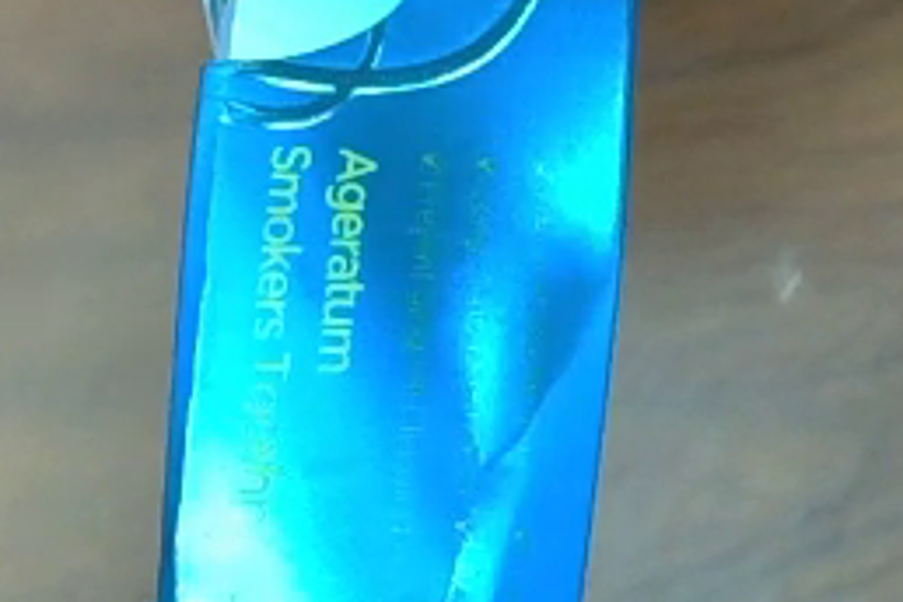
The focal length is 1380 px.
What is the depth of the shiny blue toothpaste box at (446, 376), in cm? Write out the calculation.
Physical span ≈ 3.6 cm
Endpoints: (178, 358), (607, 388)
Span in pixels = √((607 - 178)² + (388 - 358)²) = 430 px
Distance from the camera = focal length × physical span / span in pixels = 1380 × 3.6 / 430 = 11.6 cm
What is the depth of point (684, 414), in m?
0.22
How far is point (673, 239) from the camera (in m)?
0.22
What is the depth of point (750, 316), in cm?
22.0
